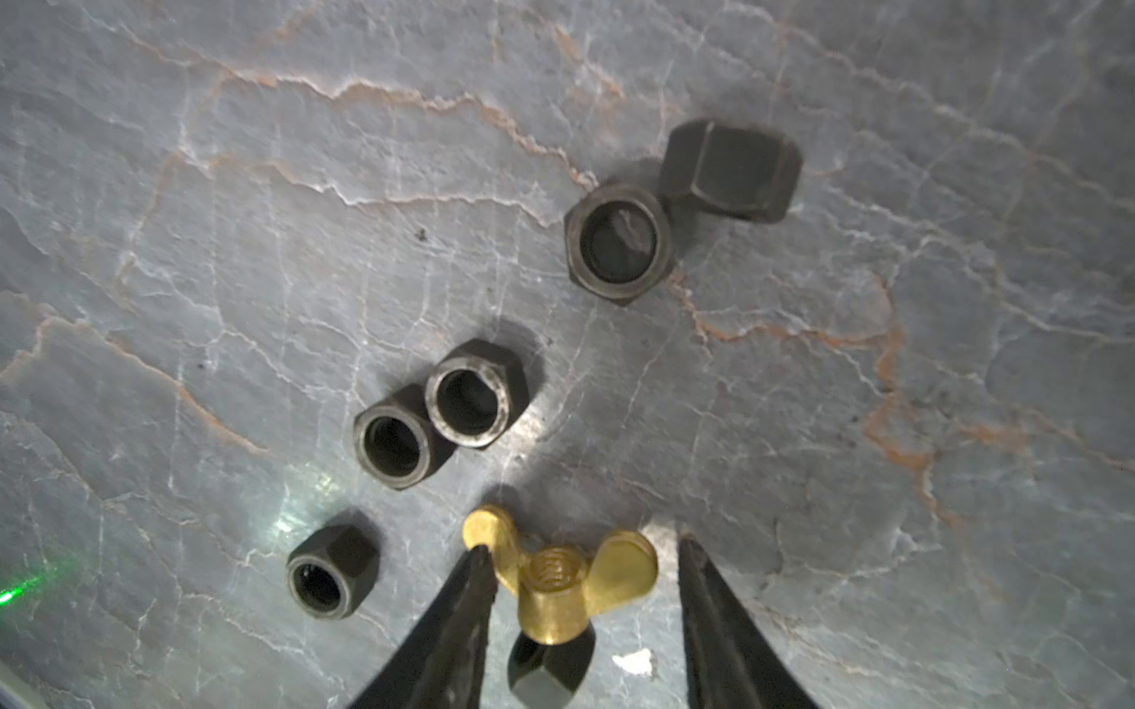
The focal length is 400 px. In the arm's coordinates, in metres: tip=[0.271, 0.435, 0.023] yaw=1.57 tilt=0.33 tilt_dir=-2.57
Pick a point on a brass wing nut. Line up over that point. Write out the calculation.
Brass wing nut: pixel (556, 584)
Where the gripper would land: (595, 576)
Gap right in the picture ≈ -0.008 m
Gap up in the picture ≈ -0.001 m
Picture right, in the arm's axes = (cos(yaw), sin(yaw)) = (cos(1.57), sin(1.57)) = (0.001, 1.000)
Picture up, in the arm's axes = (-sin(yaw), cos(yaw)) = (-1.000, 0.001)
Move = gap right × picture right + gap up × picture up = -0.008 × (0.001, 1.000) + (-0.001) × (-1.000, 0.001) = (0.001, -0.008) m
Target = tip + move = (0.271, 0.435) + (0.001, -0.008) = (0.272, 0.427) m
Length of the move = √(0.001² + (-0.008)²) = 0.008 m
Lined up already (within 0.02 m)? 0.008 < 0.02, so yes
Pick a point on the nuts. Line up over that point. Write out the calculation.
Nuts: pixel (467, 393)
Where the gripper would land: (595, 576)
Gap right in the picture ≈ -0.033 m
Gap up in the picture ≈ 0.038 m
Picture right, in the arm's axes = (cos(yaw), sin(yaw)) = (cos(1.57), sin(1.57)) = (0.001, 1.000)
Picture up, in the arm's axes = (-sin(yaw), cos(yaw)) = (-1.000, 0.001)
Move = gap right × picture right + gap up × picture up = -0.033 × (0.001, 1.000) + 0.038 × (-1.000, 0.001) = (-0.038, -0.033) m
Target = tip + move = (0.271, 0.435) + (-0.038, -0.033) = (0.233, 0.402) m
Length of the move = √((-0.038)² + (-0.033)²) = 0.050 m
Lined up already (within 0.02 m)? 0.050 ≥ 0.02, so no
